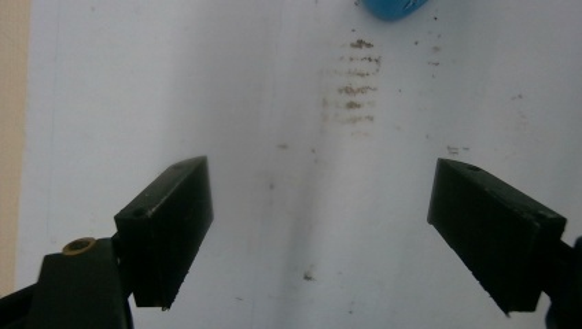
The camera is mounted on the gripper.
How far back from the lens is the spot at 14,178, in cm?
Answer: It's 24.6 centimetres away.
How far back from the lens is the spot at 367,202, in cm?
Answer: It's 22.4 centimetres away.
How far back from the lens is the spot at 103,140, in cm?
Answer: It's 23.8 centimetres away.
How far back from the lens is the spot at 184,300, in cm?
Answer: It's 24.0 centimetres away.
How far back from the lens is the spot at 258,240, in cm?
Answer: It's 23.2 centimetres away.
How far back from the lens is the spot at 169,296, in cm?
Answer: It's 7.3 centimetres away.
